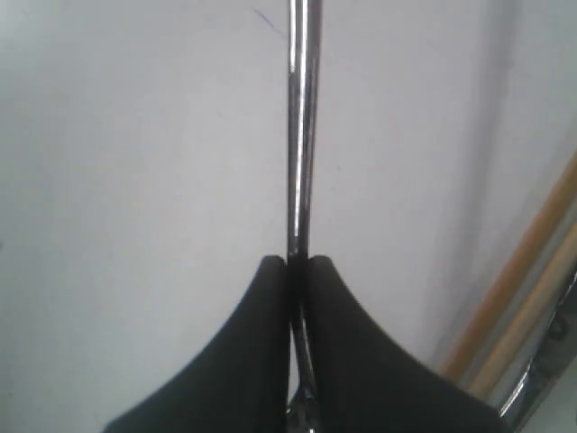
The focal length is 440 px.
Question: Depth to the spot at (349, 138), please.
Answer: 8.1 inches

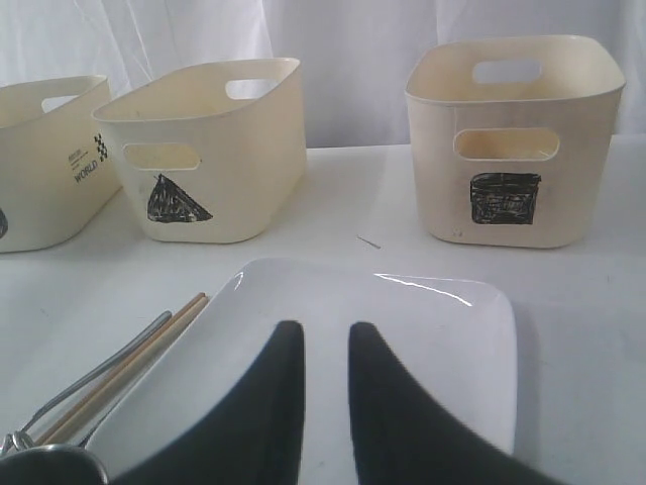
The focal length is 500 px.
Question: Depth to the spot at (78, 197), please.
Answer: 23.2 inches

